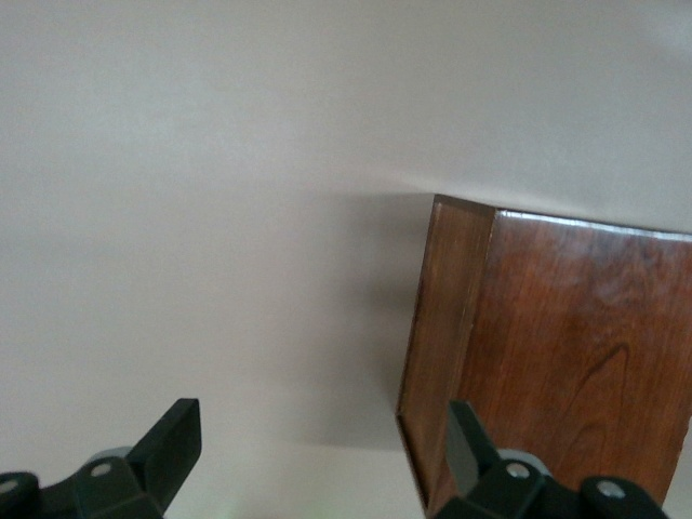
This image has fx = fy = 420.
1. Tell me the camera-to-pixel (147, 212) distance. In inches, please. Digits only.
22.1
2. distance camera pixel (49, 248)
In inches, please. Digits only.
22.2
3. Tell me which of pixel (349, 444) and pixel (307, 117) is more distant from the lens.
pixel (349, 444)
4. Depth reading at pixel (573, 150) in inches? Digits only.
22.8
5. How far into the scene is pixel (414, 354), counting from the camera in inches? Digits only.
23.2
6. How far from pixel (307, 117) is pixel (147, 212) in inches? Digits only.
9.8
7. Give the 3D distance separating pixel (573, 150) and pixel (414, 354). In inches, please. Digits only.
14.1
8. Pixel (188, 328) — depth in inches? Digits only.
23.6
